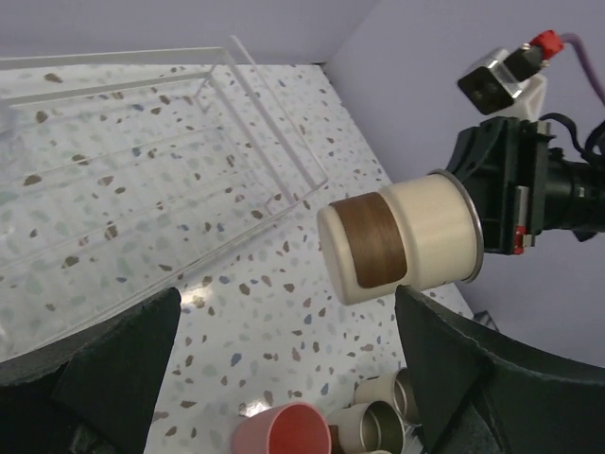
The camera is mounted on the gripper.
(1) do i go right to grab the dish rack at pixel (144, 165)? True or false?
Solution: False
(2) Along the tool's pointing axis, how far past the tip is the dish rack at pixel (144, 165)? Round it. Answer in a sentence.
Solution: The fingertips would draw even with the dish rack at pixel (144, 165) after a forward move of 0.33 m.
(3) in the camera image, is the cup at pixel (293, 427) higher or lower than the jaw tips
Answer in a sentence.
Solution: In the camera image, the cup at pixel (293, 427) appears lower than the jaw tips.
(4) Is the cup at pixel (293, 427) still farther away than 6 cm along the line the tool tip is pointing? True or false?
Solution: False
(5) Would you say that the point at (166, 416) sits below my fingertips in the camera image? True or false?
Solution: True.
